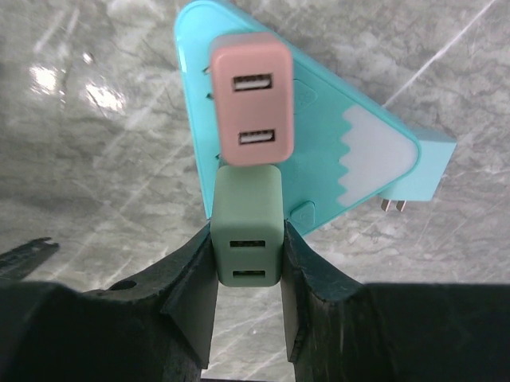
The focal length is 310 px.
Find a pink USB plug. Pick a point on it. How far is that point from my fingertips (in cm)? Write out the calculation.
Where the fingertips would meet: at (249, 228), depth ≈ 14.9 cm
Pink USB plug: at (252, 75), depth ≈ 9.4 cm
Ahead = object depth - fingertip depth = 9.4 - 14.9 = -5.5 cm
Right of the fingertips ≈ 0.3 cm
Down from the fingertips ≈ -5.3 cm
Total distance = sqrt(ahead^2 + right^2 + down^2) = sqrt((-5.5)^2 + 0.3^2 + (-5.3)^2) = 7.6 cm
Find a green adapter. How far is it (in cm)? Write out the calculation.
Pixel: (247, 218)
Edge pixels: (210, 226), (283, 226)
Apparent size = 283 - 210 = 73 px
Real size ≈ 2.5 cm
Depth = focal length * real size / apparent size = 310 * 2.5 / 73 = 10.6 cm
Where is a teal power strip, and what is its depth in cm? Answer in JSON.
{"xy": [355, 149], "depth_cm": 15.1}
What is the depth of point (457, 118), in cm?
21.2
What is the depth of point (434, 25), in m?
0.18
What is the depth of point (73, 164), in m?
0.18
